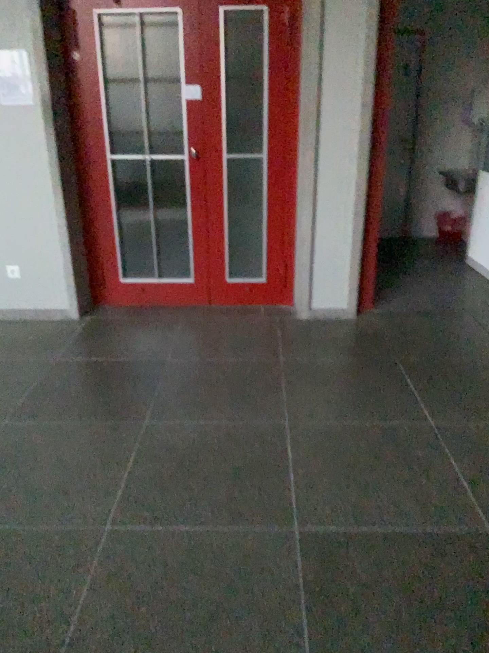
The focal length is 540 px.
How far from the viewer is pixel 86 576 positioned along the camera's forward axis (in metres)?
1.73

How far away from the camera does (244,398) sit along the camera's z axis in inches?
109

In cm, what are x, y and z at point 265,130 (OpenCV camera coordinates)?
(14, -126, 362)

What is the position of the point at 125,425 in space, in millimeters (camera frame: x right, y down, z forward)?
(-552, 495, 2525)

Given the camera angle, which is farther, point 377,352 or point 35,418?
point 377,352

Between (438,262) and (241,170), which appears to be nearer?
(241,170)

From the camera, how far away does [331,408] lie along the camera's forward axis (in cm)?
266

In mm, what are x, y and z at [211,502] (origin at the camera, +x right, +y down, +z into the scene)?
(-120, 687, 2039)

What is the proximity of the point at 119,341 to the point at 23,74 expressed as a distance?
174 centimetres

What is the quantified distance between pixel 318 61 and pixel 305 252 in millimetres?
1172

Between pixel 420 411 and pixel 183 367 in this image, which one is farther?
pixel 183 367

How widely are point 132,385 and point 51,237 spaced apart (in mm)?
1412

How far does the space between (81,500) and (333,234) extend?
2.37 meters

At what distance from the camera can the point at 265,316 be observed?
12.6 ft

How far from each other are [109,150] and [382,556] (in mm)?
3049

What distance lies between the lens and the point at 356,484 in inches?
83.8

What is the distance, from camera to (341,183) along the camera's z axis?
353 cm

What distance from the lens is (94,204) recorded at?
12.6 feet

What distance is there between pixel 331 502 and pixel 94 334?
2.08 meters

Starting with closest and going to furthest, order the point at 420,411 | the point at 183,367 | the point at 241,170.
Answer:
the point at 420,411 < the point at 183,367 < the point at 241,170

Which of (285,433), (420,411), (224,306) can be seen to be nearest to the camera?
(285,433)

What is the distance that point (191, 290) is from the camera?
4055 mm

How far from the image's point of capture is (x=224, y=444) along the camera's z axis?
94.1 inches
